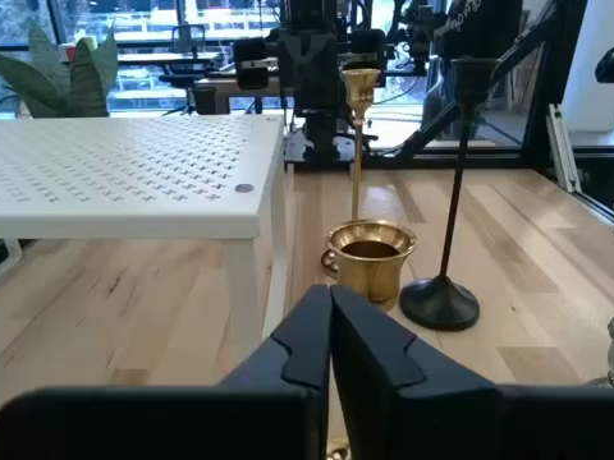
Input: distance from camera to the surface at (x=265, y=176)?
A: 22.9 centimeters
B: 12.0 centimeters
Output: A: 22.9 centimeters
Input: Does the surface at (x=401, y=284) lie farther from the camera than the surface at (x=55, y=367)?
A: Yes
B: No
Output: A: Yes
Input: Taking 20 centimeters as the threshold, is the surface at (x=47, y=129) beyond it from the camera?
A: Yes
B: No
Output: A: Yes
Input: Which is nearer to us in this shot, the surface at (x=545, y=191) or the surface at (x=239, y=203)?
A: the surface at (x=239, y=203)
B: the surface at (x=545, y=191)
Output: A: the surface at (x=239, y=203)
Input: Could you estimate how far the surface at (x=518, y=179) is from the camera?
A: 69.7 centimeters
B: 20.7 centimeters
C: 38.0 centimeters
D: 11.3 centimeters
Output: A: 69.7 centimeters
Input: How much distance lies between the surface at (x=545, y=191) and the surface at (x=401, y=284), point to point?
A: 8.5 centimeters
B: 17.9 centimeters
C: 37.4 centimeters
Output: C: 37.4 centimeters
